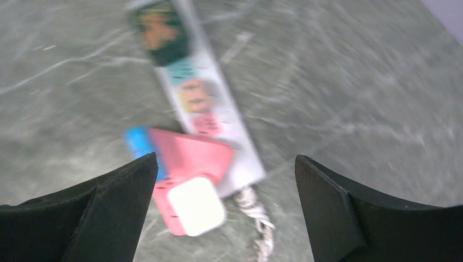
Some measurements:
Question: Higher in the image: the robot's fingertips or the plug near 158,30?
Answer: The plug near 158,30

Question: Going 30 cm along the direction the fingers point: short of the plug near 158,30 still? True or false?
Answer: False

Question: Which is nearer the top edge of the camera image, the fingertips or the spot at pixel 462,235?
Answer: The fingertips

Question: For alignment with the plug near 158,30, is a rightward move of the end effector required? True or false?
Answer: False

